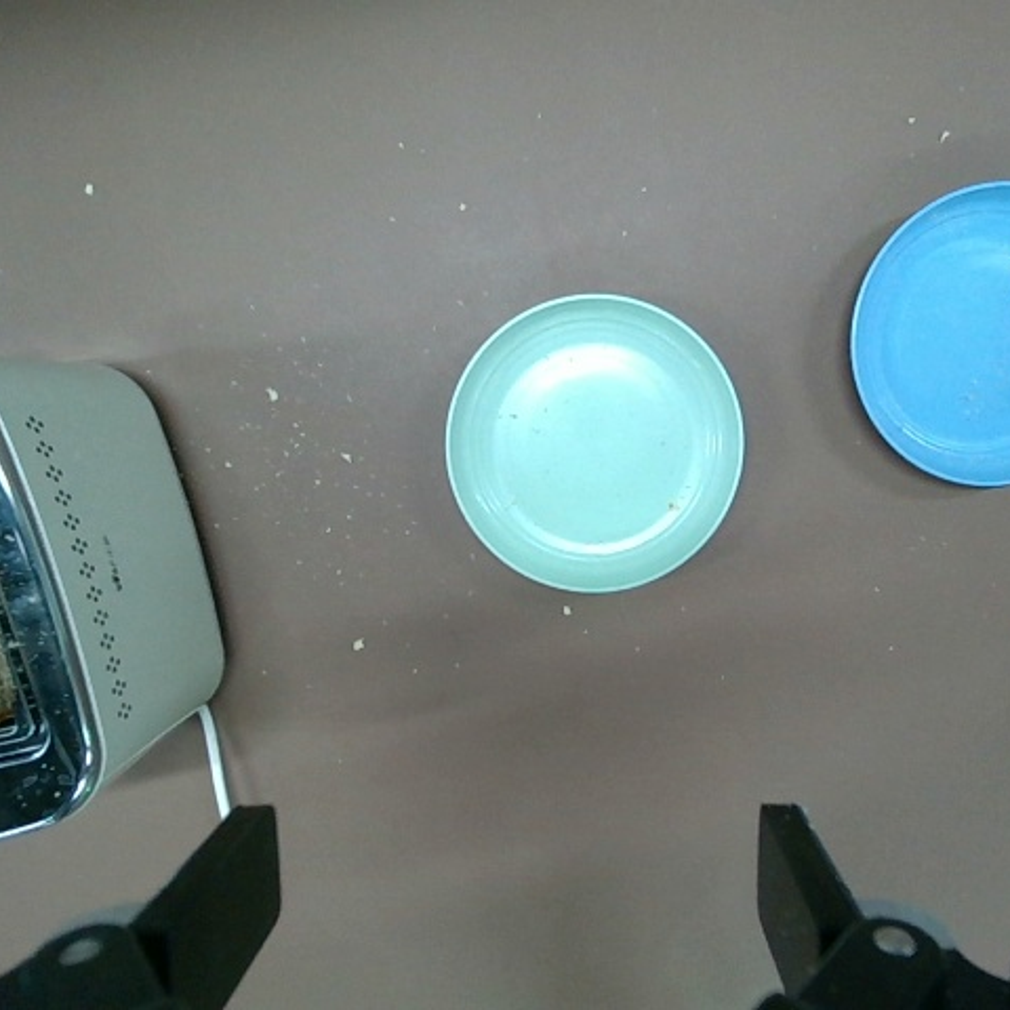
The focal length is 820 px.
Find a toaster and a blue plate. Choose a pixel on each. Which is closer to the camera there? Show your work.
Toaster: pixel (41, 457), depth ≈ 41.2 cm
Blue plate: pixel (998, 327), depth ≈ 54.8 cm
Depths: 41.2 < 54.8
Closer: toaster
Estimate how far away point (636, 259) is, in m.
0.545
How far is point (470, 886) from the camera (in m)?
0.611
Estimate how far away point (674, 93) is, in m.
0.529
